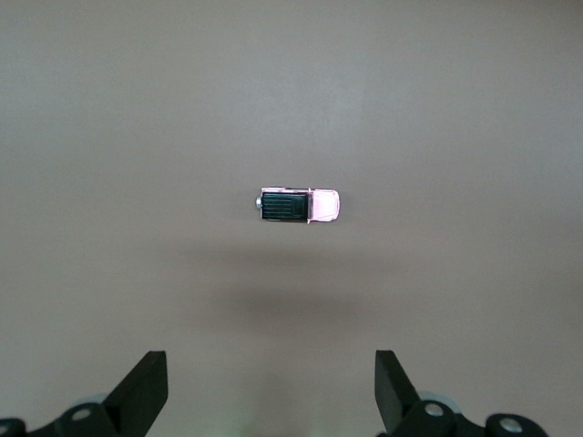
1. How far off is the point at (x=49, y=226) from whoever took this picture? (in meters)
Its depth is about 0.599 m.
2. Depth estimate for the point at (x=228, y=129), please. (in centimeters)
Its depth is about 56.6 cm.
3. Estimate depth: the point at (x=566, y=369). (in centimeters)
Maybe 61.9 cm.
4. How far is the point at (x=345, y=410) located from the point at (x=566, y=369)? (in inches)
15.6 in
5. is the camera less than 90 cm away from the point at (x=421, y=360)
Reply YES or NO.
YES.
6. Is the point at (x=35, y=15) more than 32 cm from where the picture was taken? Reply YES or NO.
YES.
